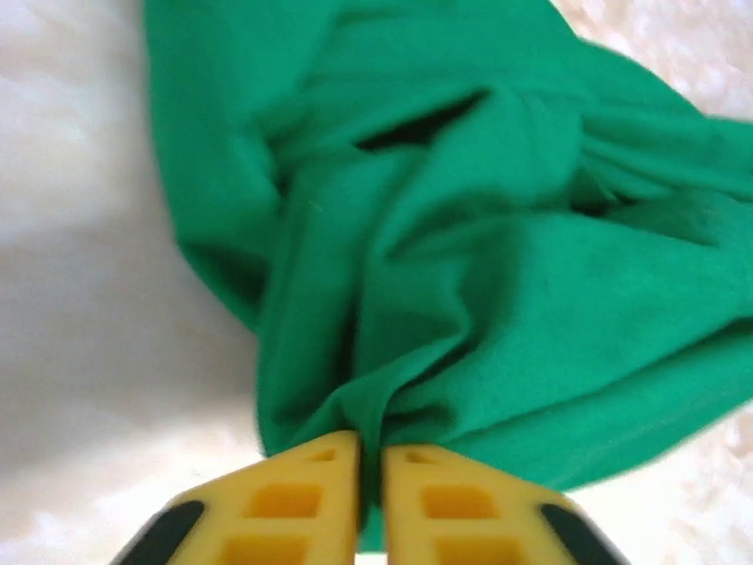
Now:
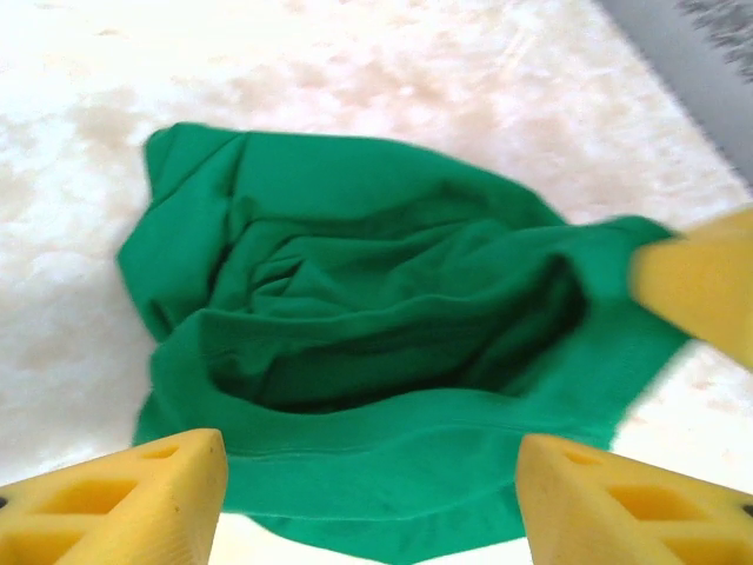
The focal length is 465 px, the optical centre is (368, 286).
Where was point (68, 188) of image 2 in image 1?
out of view
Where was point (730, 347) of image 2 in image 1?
moved
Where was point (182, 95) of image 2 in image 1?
out of view
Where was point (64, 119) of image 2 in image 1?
out of view
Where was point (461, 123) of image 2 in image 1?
out of view
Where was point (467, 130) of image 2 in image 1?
out of view
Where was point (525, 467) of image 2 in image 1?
on the gripper
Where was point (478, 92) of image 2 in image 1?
out of view
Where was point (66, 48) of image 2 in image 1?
out of view
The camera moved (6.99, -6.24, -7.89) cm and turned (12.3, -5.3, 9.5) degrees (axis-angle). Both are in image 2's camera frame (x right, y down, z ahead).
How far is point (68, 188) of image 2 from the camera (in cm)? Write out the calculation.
In image 1: out of view, so can't triangulate
Depth by eye ≈ 30.8 cm
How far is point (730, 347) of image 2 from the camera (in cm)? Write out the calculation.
In image 1: it moved, so can't triangulate
Depth by eye ≈ 10.8 cm
